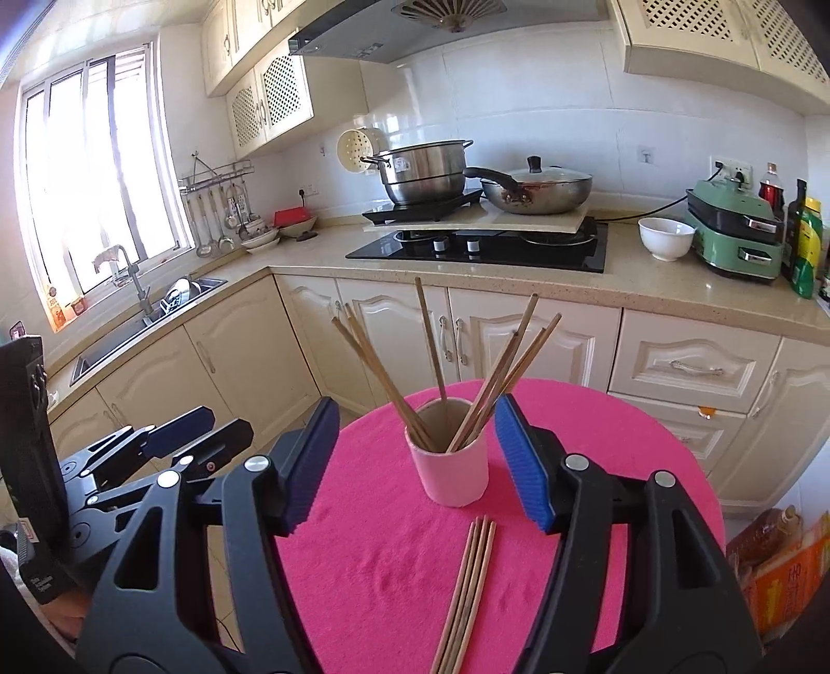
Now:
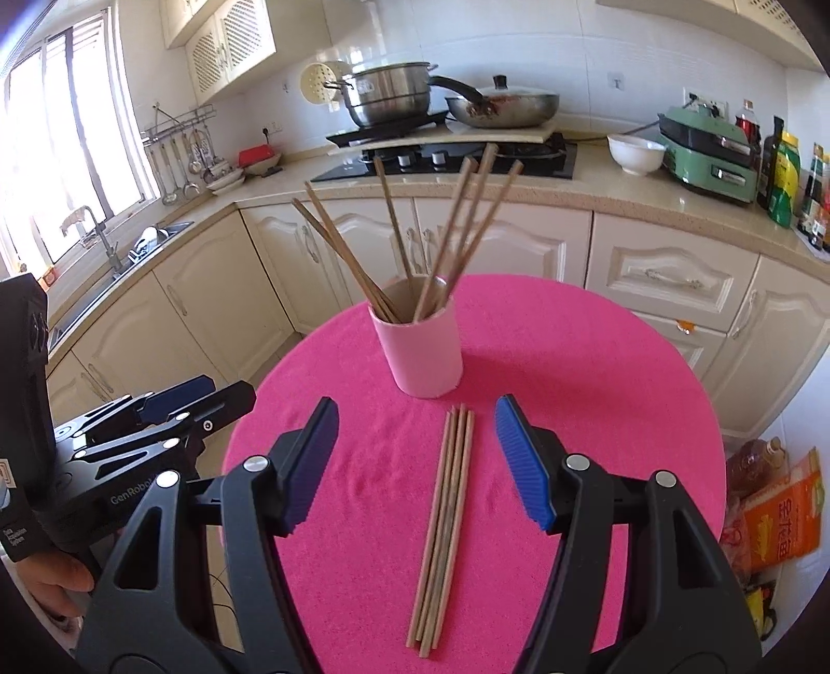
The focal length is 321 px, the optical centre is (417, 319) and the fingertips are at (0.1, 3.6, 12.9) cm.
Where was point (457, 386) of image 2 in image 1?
[482, 496]
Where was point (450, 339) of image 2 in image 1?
[478, 454]
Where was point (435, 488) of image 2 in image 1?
[454, 589]
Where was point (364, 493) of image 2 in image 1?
[389, 588]
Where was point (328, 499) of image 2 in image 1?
[354, 590]
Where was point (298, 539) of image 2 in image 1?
[324, 619]
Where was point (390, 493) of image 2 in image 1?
[413, 590]
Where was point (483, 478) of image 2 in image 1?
[499, 583]
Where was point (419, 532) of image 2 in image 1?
[437, 625]
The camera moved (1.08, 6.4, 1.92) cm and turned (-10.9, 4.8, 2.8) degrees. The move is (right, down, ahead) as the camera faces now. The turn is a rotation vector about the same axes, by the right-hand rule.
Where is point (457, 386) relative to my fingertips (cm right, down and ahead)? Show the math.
In image 1: (482, 496)
Lens distortion: too large to triangulate
Estimated depth ≈ 34.3 cm
Right of the camera ≈ 4.3 cm
Down from the camera ≈ 7.4 cm
Offset = (right, down, depth) - fingertips = (4.3, 7.4, 34.3) - (0.1, 3.6, 12.9) = (4.2, 3.8, 21.4) cm
If I closed now, would that point be between the fingertips? no
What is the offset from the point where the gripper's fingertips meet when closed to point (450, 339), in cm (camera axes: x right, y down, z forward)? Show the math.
In image 1: (478, 454)
Lens distortion: too large to triangulate
Estimated depth ≈ 30.4 cm
Right of the camera = (x - centre x) * depth / focal length = (450 - 417) * 30.4 / 321 = 3.1 cm
Down from the camera = (y - centre y) * depth / focal length = (339 - 319) * 30.4 / 321 = 1.9 cm
Offset = (right, down, depth) - fingertips = (3.1, 1.9, 30.4) - (0.1, 3.6, 12.9) = (3.0, -1.7, 17.5) cm
If I closed now, would that point be between the fingertips? no
